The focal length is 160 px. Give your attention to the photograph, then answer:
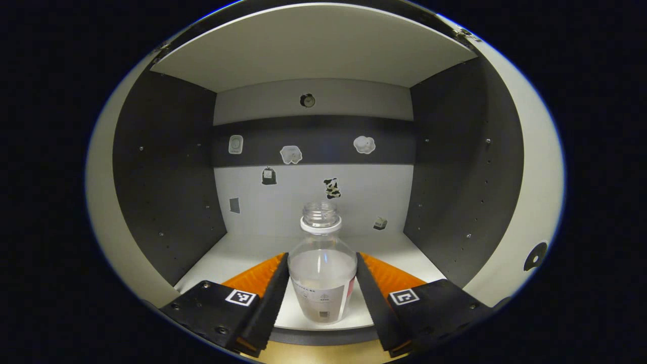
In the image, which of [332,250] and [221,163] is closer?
[332,250]

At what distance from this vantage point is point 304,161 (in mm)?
322

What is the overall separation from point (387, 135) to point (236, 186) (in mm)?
358

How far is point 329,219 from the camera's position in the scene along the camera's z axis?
0.339 feet

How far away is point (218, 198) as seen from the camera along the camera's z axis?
0.342m

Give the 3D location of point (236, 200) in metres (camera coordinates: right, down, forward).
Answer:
(-0.205, 0.043, 0.344)

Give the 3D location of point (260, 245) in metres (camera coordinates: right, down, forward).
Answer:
(-0.147, 0.160, 0.334)

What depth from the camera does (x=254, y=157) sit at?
31.7 cm

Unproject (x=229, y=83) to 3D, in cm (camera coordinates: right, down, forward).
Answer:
(-20.7, -25.7, 24.4)

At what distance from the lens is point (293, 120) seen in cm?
29.9

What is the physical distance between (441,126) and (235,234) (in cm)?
54.1

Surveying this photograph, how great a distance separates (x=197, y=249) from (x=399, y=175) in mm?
476

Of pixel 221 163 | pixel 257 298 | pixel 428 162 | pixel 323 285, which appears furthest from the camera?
pixel 221 163

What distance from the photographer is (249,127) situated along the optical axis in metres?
0.299

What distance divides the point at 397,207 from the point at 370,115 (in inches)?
9.64

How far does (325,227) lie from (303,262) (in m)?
0.038

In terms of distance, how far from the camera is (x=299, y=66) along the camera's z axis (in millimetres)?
226

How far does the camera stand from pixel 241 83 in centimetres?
25.7

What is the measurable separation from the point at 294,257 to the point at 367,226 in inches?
11.34

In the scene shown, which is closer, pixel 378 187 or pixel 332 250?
pixel 332 250

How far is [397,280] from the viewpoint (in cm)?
8.6

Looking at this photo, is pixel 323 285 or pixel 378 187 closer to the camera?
pixel 323 285

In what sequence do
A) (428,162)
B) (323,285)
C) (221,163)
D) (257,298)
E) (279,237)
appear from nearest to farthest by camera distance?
(257,298) → (323,285) → (428,162) → (221,163) → (279,237)
